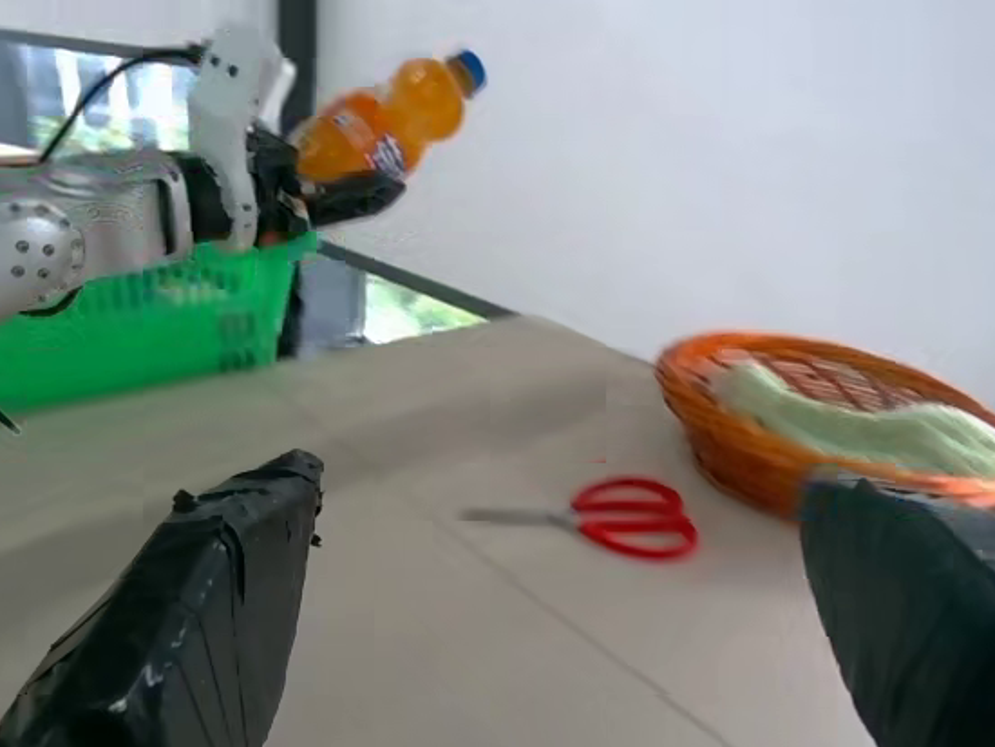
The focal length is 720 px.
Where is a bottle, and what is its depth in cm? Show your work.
Location: (375, 127)
Opposite edges: (375, 89), (415, 166)
Size in pixels = sqrt((415 - 375)^2 + (166 - 89)^2) = 87 px
Real size: about 5.2 cm
Distance = focal length * real size / size in pixels = 720 * 5.2 / 87 = 43.0 cm
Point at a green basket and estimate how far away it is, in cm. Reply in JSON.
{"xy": [207, 315], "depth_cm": 61.5}
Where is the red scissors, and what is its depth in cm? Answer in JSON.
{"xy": [621, 520], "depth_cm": 48.6}
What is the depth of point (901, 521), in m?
0.08
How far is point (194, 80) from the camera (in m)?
0.40
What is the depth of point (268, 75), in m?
0.38
